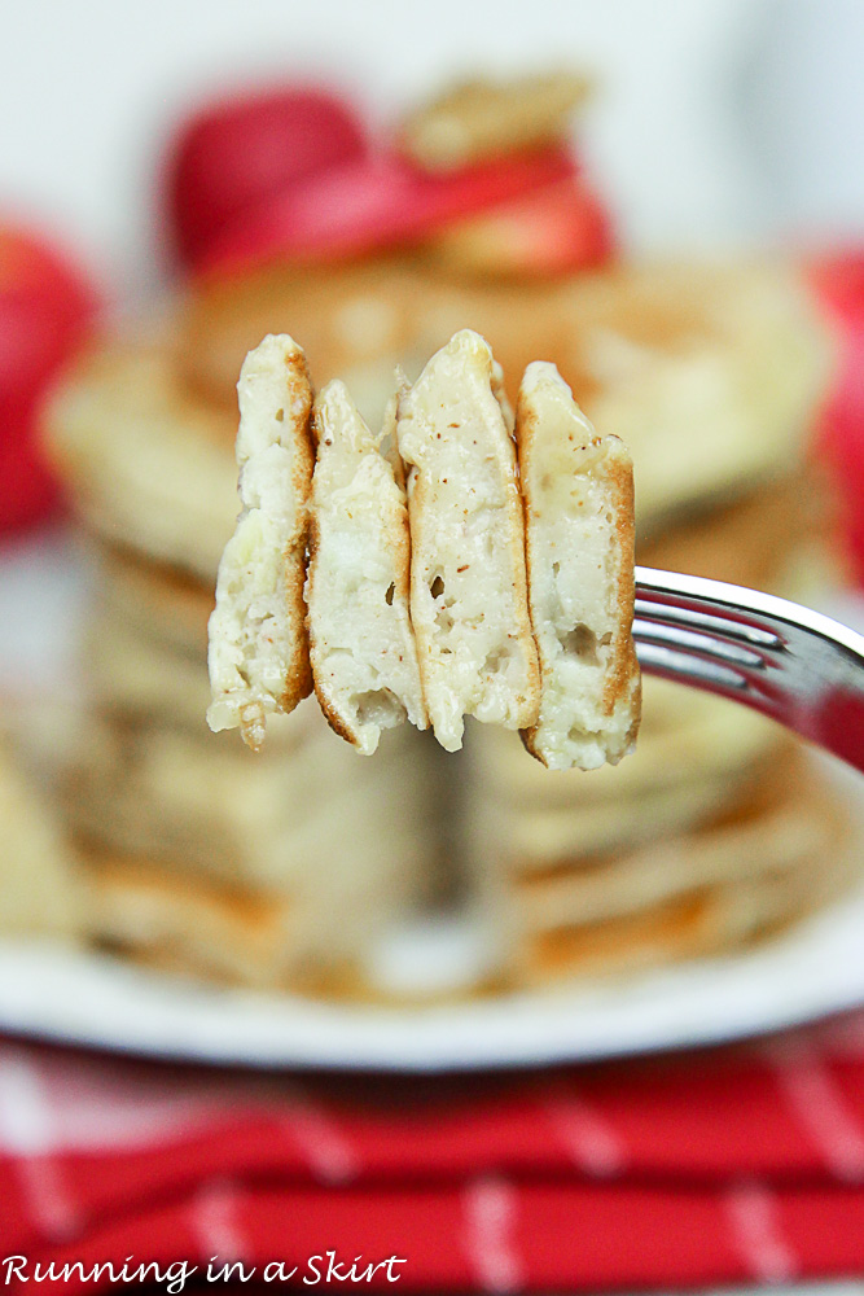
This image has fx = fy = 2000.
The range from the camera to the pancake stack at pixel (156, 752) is 12.0 inches.
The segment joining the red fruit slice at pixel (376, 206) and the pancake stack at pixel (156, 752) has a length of 3.7 inches.
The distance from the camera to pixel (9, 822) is 11.3 inches.
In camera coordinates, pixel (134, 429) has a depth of 11.6 inches.
